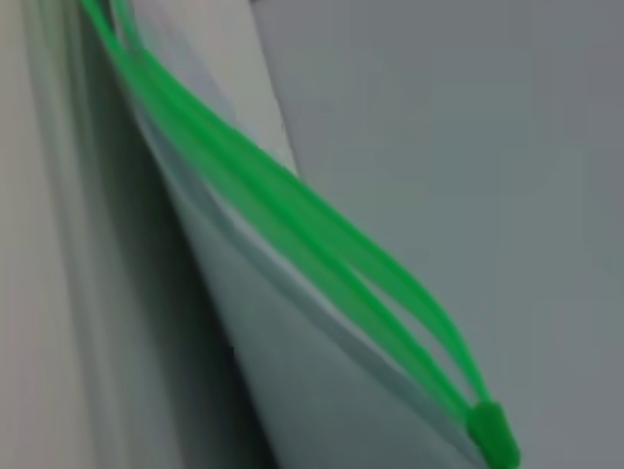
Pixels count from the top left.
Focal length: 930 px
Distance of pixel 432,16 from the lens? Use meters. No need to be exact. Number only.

0.48

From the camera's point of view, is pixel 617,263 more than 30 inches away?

no

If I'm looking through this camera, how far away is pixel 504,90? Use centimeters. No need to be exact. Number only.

45

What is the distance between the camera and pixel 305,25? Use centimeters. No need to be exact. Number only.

50

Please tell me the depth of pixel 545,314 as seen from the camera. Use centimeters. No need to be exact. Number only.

41

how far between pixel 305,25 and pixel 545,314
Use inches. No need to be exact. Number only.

8

